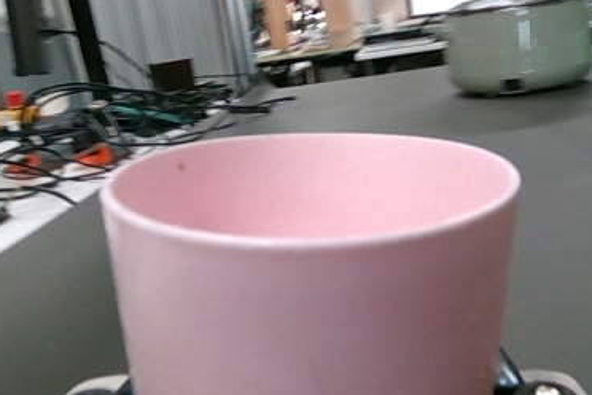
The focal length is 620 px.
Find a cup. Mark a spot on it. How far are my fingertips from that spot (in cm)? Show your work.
Where the fingertips would meet: pixel (338, 362), depth ≈ 16.4 cm
Cup: pixel (317, 314), depth ≈ 7.7 cm
Forward = object depth - fingertip depth = 7.7 - 16.4 = -8.7 cm
Right of the fingertips ≈ 0.3 cm
Down from the fingertips ≈ -3.9 cm
Distance = sqrt(forward^2 + right^2 + down^2) = sqrt((-8.7)^2 + 0.3^2 + (-3.9)^2) = 9.5 cm
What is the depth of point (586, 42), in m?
0.964
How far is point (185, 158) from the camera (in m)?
0.126
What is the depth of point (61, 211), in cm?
69.2
